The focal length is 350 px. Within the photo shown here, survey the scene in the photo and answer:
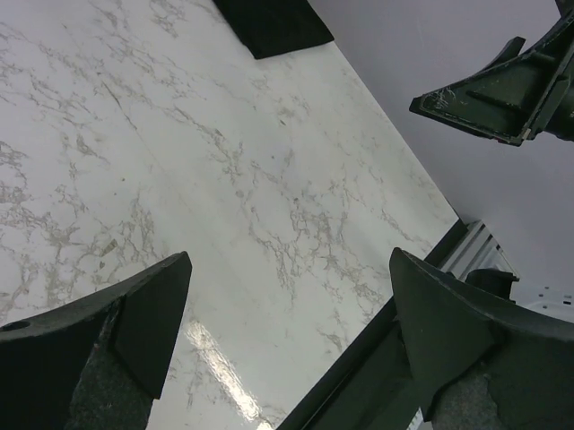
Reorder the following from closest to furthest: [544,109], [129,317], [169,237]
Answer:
[129,317], [544,109], [169,237]

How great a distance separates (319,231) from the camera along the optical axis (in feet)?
1.892

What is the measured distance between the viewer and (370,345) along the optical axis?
54.6 centimetres

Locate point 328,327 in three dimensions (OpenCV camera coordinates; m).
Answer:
(0.054, 0.165, 0.520)

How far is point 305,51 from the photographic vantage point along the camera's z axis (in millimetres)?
729

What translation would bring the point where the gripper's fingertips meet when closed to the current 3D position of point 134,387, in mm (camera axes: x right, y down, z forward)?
(-43, 30, -51)

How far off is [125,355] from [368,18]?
871mm

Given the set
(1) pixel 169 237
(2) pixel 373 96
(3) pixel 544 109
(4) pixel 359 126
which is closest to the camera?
(3) pixel 544 109

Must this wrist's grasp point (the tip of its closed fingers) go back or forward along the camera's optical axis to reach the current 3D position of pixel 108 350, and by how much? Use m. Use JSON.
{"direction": "back", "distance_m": 0.065}

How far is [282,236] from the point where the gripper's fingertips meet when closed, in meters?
0.390

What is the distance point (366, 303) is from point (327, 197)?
0.617ft

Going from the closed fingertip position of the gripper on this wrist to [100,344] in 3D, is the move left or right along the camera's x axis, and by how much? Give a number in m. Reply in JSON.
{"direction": "left", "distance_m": 0.043}

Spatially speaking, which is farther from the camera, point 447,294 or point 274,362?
point 274,362

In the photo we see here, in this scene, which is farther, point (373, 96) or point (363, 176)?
point (373, 96)

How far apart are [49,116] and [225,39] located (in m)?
0.331

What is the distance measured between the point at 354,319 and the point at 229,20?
575mm

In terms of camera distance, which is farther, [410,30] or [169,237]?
[410,30]

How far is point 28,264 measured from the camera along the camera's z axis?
37.1 cm

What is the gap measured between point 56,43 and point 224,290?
0.409 metres

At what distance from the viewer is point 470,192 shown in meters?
0.803

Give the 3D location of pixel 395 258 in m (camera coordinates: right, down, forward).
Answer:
(0.043, 0.017, 0.144)

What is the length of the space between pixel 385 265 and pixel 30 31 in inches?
24.86

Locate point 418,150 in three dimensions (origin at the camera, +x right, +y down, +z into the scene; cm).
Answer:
(29.4, -15.5, 81.7)

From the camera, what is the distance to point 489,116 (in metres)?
0.281

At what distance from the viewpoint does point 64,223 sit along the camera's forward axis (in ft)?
1.317

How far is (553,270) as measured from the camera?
758 mm

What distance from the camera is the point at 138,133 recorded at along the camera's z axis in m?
0.486
